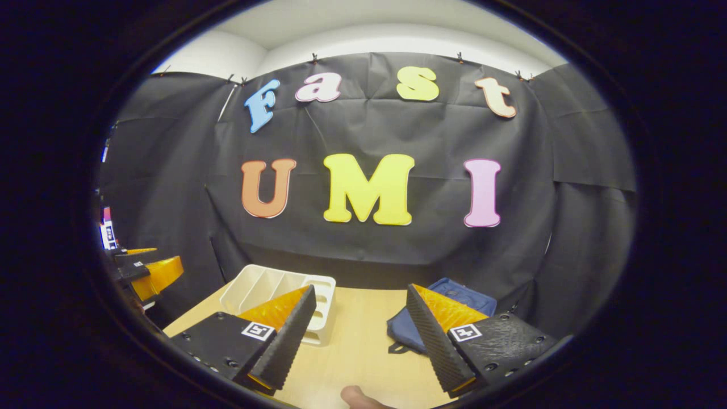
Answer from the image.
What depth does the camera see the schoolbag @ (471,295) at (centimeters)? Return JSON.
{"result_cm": 56.7}

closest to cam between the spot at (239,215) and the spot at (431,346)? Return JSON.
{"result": "spot at (431,346)"}

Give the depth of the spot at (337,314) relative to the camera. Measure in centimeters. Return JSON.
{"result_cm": 58.5}

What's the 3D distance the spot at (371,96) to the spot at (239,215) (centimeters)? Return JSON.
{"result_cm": 91.8}

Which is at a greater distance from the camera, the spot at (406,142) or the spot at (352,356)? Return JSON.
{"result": "spot at (406,142)"}

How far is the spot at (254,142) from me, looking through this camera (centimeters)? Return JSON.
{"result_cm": 75.7}

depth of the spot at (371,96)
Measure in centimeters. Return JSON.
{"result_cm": 70.3}

